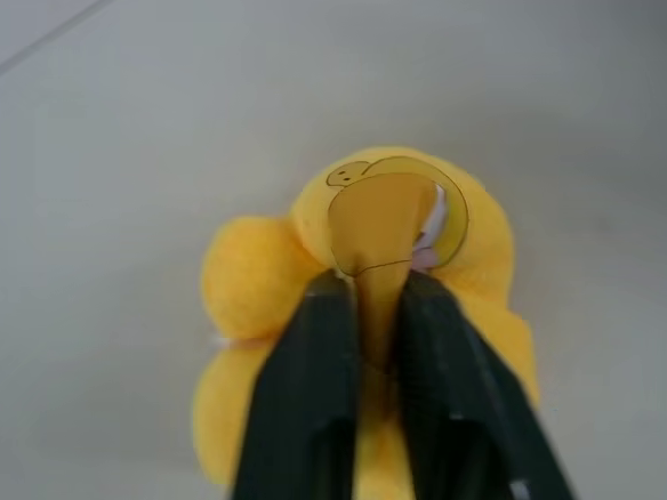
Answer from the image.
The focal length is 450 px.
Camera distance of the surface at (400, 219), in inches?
3.7 inches
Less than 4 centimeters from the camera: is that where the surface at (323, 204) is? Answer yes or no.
No
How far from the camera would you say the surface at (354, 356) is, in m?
0.064 meters
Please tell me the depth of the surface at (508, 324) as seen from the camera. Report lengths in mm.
102 millimeters
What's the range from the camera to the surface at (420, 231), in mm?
99 millimeters
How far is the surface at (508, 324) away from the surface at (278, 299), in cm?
5.3 centimeters
